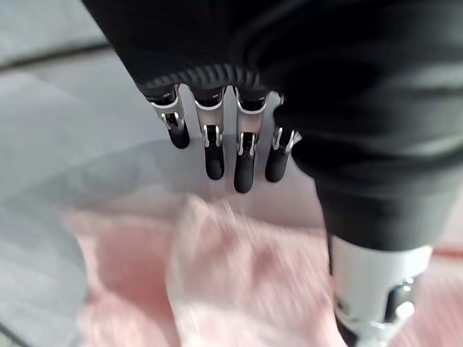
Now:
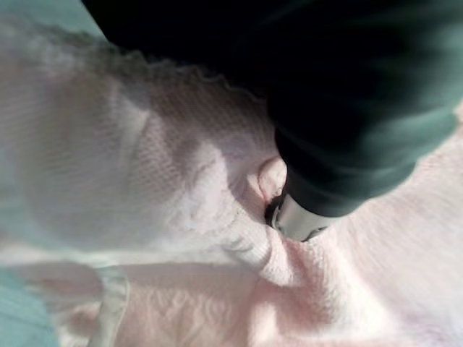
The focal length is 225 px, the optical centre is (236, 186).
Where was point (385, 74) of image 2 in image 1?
on the gripper
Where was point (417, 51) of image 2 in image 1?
on the gripper
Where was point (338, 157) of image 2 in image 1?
on the gripper
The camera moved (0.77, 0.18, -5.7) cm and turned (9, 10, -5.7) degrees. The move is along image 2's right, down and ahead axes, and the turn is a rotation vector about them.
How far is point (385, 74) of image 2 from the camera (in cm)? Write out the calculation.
In image 1: it moves with the camera, so can't triangulate
Depth by eye ≈ 4.6 cm
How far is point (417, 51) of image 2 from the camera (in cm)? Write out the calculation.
In image 1: it moves with the camera, so can't triangulate
Depth by eye ≈ 4.1 cm
